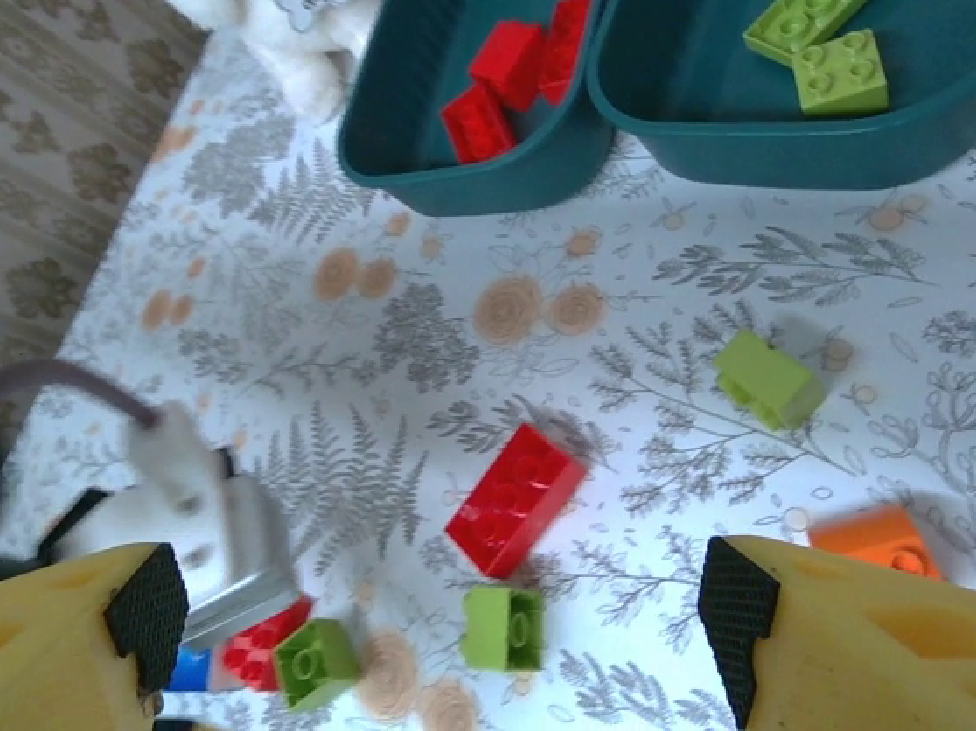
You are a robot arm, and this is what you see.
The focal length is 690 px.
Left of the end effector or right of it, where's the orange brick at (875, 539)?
The lateral correction needed for the orange brick at (875, 539) is to the right.
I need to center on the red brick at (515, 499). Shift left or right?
To grasp the red brick at (515, 499), the jaws have to slide right.
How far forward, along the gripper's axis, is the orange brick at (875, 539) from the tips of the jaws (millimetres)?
The gripper's remaining advance to be level with the orange brick at (875, 539) is 97 millimetres.
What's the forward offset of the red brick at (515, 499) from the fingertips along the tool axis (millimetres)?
The red brick at (515, 499) lies ahead of the gripper tips, along the gripper axis, by 171 millimetres.
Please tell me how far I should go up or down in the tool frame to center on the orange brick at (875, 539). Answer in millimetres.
For the arm to point straight at the orange brick at (875, 539), its up/down shift in the gripper frame is 88 millimetres down.
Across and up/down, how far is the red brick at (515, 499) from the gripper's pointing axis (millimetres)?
The in-plane displacement from the gripper axis to the red brick at (515, 499) amounts to 36 millimetres right and 134 millimetres down.
